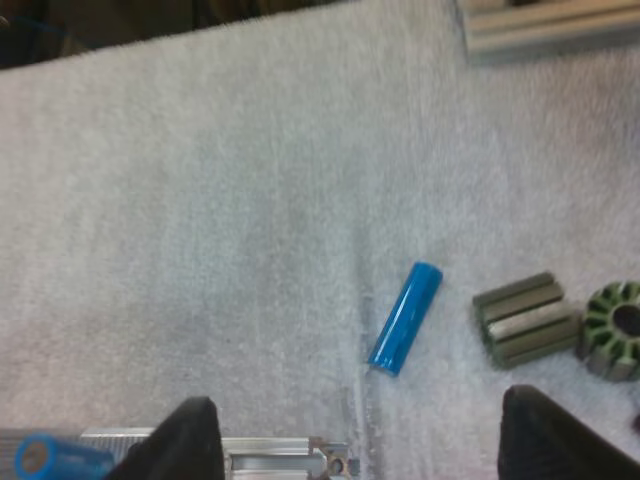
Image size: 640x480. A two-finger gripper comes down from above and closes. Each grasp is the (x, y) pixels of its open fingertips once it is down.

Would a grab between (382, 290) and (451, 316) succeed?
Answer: Yes

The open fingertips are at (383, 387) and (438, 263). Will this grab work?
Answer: Yes

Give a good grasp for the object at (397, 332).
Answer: [[376, 308], [439, 334]]

